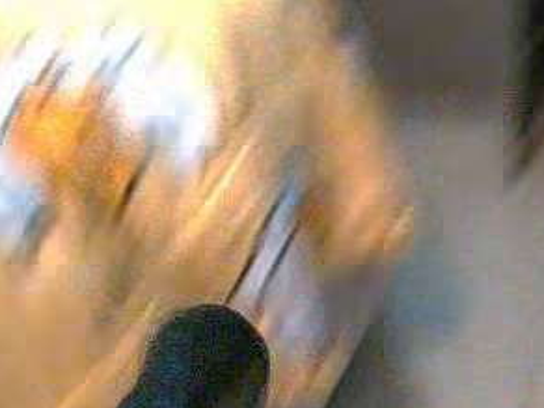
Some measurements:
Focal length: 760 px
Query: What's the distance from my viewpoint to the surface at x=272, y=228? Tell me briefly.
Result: In camera coordinates, the surface at x=272, y=228 has a depth of 24.0in.
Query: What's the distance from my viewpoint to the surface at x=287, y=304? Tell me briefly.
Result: In camera coordinates, the surface at x=287, y=304 has a depth of 24.6in.
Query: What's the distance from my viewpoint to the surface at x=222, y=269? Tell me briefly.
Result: In camera coordinates, the surface at x=222, y=269 has a depth of 22.2in.
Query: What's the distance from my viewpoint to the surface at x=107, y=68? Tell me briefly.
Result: In camera coordinates, the surface at x=107, y=68 has a depth of 23.2in.
